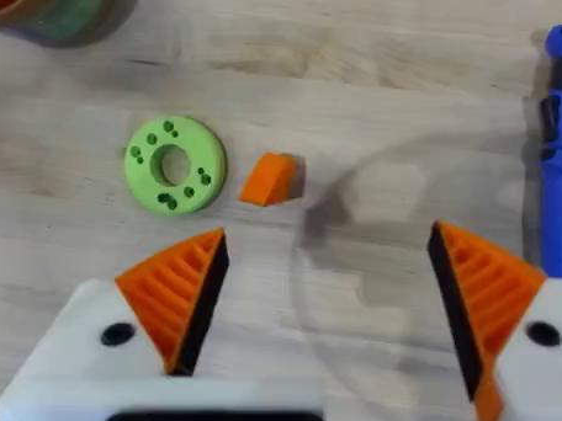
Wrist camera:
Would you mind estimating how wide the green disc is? 9.1 cm.
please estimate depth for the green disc 40.1 cm.
